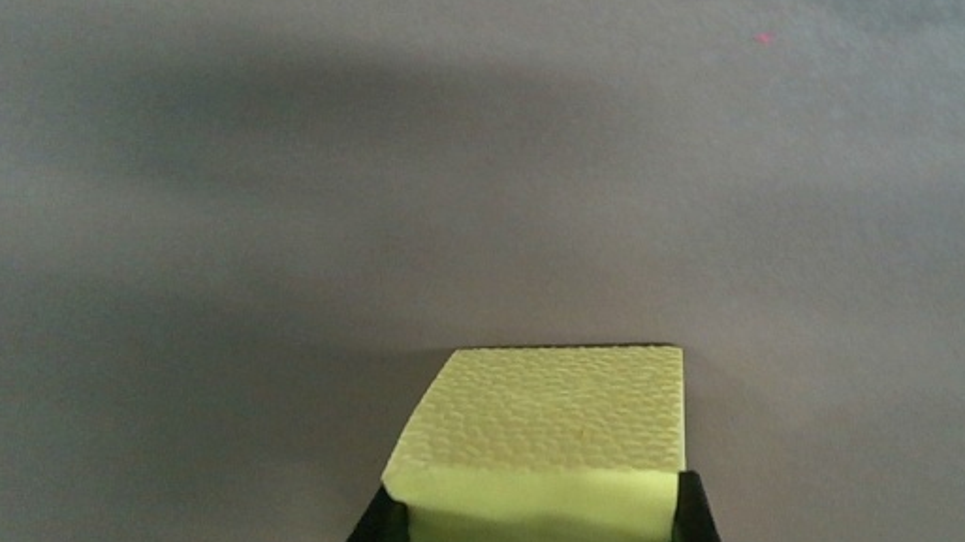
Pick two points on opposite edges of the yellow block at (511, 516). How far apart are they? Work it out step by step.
Real span ≈ 5.0 cm
Edge pixels: (411, 516), (672, 516)
Span in pixels = 672 − 411 = 261 px
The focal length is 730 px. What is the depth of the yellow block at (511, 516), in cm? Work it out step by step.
Depth = focal length × real span / span in pixels = 730 × 5.0 / 261 = 14.0 cm
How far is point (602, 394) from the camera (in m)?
0.163
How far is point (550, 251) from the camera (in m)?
0.188
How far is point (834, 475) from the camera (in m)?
0.199
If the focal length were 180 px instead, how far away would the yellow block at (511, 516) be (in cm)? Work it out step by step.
Depth = focal length × real span / span in pixels = 180 × 5.0 / 261 = 3.4 cm
